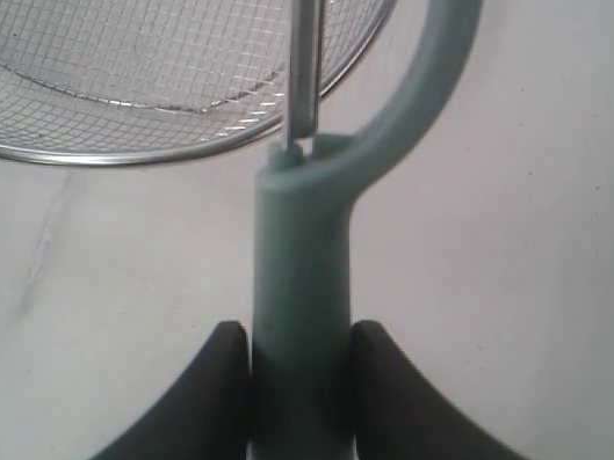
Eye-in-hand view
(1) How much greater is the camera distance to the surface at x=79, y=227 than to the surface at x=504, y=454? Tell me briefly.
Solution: by 215 millimetres
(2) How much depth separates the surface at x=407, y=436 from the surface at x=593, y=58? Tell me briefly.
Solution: Around 175 millimetres deeper.
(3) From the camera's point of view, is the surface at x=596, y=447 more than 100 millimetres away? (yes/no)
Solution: Yes.
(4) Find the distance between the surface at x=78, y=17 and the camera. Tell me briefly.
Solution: It's roughly 299 millimetres from the lens.
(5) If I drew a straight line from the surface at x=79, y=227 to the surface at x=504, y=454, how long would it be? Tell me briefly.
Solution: Best guess: 257 millimetres.
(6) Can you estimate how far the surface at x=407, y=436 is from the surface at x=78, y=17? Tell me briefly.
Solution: roughly 295 millimetres
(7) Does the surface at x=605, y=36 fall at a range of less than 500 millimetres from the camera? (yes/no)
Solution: Yes.
